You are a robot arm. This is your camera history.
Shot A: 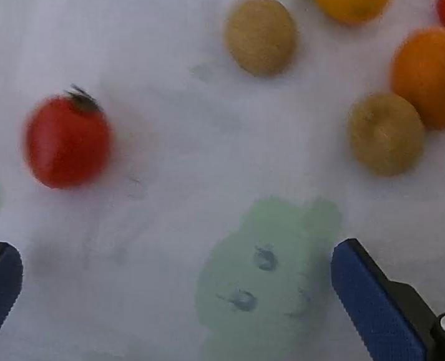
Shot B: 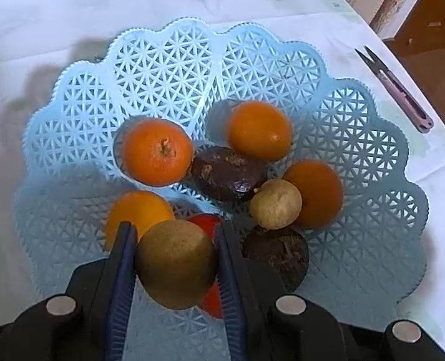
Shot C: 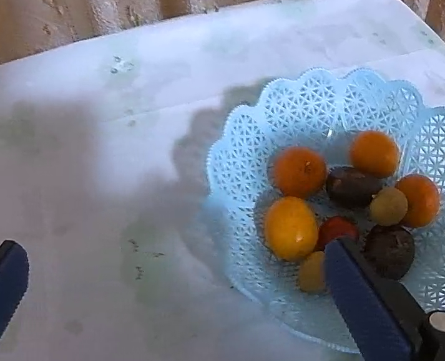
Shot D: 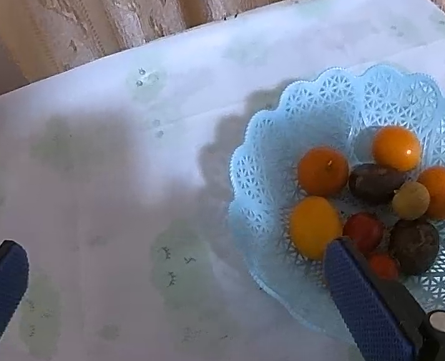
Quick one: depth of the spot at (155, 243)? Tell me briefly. About 30.1 centimeters from the camera.
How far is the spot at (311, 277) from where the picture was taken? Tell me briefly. Depth: 25.5 centimeters.
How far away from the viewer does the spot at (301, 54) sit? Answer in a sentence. The spot at (301, 54) sits about 39.2 centimeters away.
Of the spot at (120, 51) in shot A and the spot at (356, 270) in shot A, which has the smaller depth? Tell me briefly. Going with the spot at (356, 270) in shot A.
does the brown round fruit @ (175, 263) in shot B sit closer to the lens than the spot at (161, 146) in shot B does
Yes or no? yes
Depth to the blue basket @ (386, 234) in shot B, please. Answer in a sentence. It's roughly 21.0 centimeters from the lens.
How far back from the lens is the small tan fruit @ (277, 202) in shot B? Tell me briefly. Roughly 19.7 centimeters.
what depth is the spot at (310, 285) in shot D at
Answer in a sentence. The spot at (310, 285) in shot D sits about 24.5 centimeters away.
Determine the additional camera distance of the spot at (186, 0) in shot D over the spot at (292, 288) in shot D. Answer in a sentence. The spot at (186, 0) in shot D is 40.9 centimeters farther back.
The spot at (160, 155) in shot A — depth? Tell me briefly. Estimated at 12.1 centimeters.
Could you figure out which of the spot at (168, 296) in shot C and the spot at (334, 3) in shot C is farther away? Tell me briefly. the spot at (334, 3) in shot C
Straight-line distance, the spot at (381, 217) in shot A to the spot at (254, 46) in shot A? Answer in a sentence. My estimate is 7.1 centimeters.
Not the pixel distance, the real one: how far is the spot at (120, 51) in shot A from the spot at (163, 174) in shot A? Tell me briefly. Estimated: 4.8 centimeters.
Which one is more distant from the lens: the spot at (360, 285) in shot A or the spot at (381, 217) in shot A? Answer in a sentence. The spot at (381, 217) in shot A lies farther out.
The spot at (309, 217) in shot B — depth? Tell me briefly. Estimated at 21.7 centimeters.
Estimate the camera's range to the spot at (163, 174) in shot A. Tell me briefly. Approximately 12.0 centimeters.
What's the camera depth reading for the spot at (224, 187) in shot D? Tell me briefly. 32.0 centimeters from the camera.
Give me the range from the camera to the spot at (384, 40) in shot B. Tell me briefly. 139.7 centimeters.
